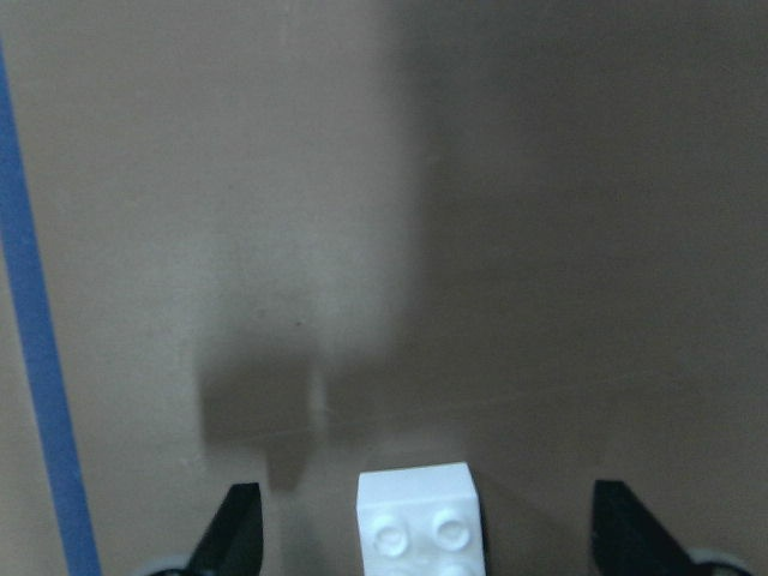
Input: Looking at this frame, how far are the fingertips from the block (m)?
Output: approximately 0.012 metres
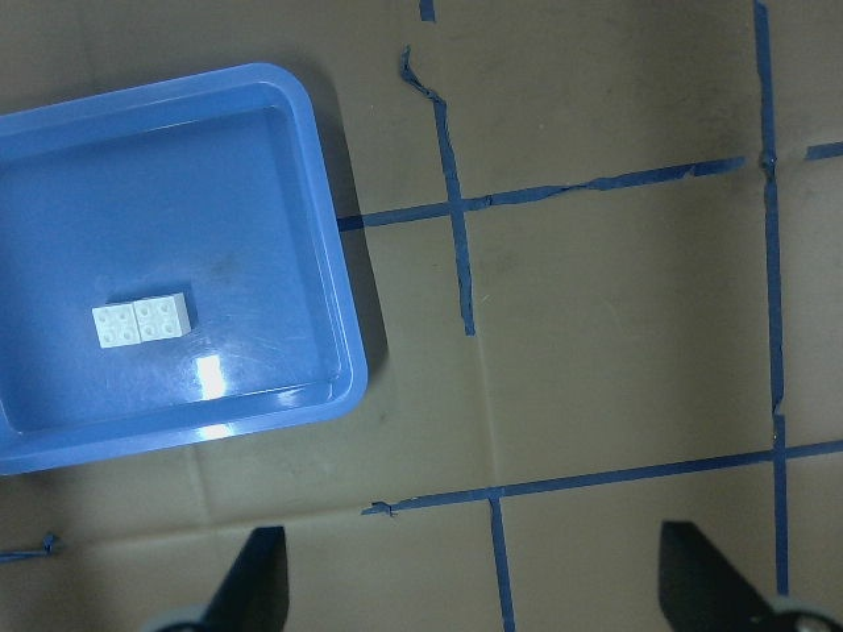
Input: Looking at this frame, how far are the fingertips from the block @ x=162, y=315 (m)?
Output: approximately 0.384 metres
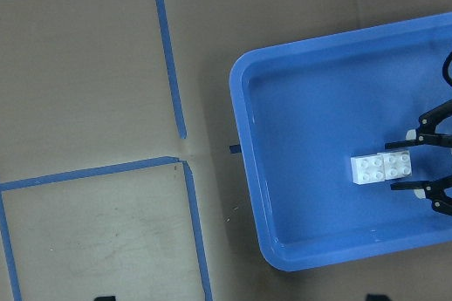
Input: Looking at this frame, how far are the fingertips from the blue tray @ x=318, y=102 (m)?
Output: approximately 0.386 metres
